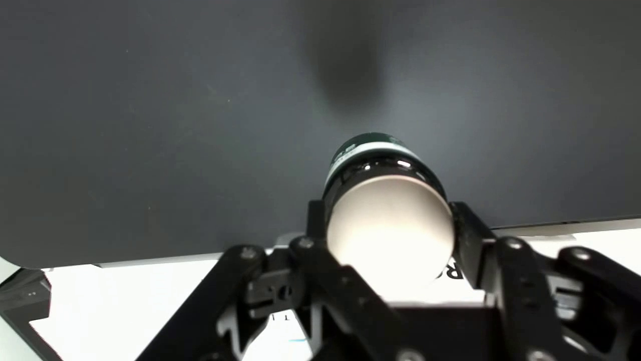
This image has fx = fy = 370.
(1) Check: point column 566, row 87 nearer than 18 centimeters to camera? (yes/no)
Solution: No.
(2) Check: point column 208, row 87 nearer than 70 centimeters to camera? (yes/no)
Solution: Yes.
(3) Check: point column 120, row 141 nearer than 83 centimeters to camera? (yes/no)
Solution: Yes.
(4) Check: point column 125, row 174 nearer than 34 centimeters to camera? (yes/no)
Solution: No.
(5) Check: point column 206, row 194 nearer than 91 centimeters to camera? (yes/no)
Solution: Yes.
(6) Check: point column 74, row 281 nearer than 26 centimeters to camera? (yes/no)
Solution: No.
